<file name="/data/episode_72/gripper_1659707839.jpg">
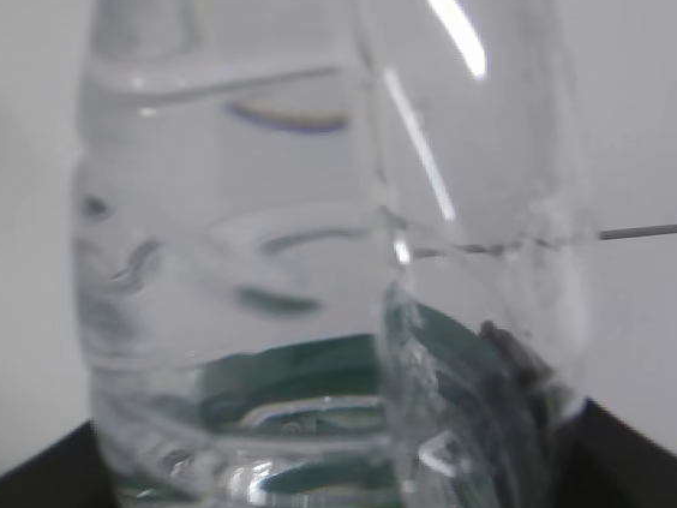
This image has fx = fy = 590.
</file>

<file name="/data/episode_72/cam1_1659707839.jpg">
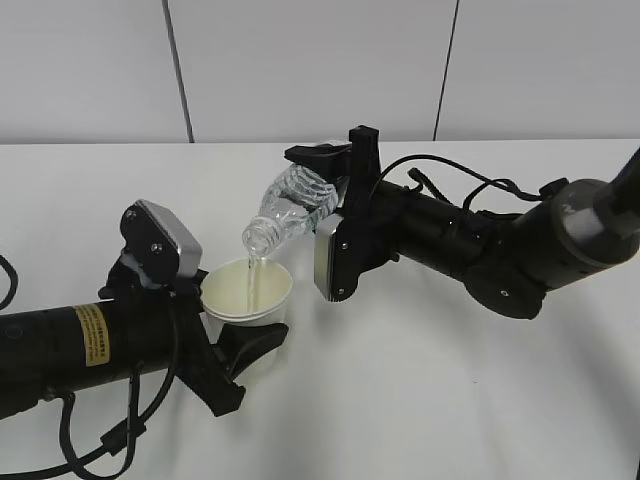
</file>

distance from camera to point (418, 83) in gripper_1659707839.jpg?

roughly 0.334 meters

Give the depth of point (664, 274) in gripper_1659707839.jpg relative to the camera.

roughly 0.312 meters

